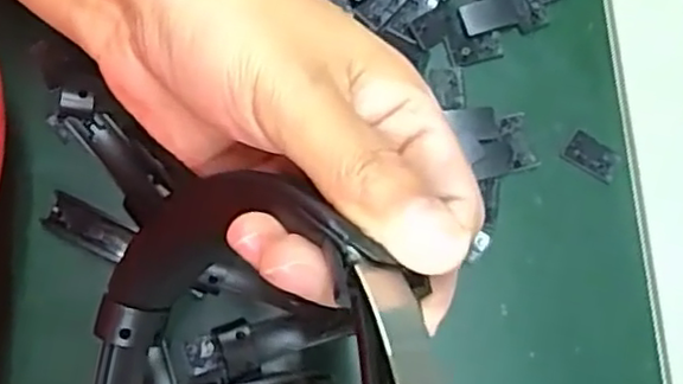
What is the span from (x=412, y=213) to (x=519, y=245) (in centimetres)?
18.4

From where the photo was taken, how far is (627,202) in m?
0.357

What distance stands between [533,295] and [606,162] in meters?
0.069

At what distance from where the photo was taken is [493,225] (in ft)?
1.152

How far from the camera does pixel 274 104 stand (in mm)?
186

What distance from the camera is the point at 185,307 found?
0.333 m

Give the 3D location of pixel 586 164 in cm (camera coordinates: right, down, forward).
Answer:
(11.0, -1.3, 35.7)

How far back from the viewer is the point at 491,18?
361 mm

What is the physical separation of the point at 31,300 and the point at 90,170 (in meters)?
0.065

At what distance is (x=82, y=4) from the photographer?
0.221 m

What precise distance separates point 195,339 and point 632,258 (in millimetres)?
196

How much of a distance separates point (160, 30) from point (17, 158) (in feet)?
0.569

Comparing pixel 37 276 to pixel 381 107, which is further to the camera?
pixel 37 276

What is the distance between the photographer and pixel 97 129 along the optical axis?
1.084 ft

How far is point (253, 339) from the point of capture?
0.327 m

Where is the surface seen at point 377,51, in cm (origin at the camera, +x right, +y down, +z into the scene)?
(1.0, -3.9, 20.9)

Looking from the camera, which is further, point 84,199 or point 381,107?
point 84,199

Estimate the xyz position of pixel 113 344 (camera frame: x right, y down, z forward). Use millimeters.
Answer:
(-79, 53, 259)

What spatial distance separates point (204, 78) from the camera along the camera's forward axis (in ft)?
0.621

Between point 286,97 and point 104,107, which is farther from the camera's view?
point 104,107

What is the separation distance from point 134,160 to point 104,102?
3.0cm

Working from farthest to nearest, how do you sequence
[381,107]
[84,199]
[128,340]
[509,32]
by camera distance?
[509,32], [84,199], [128,340], [381,107]

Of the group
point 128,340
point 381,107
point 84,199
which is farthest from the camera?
point 84,199
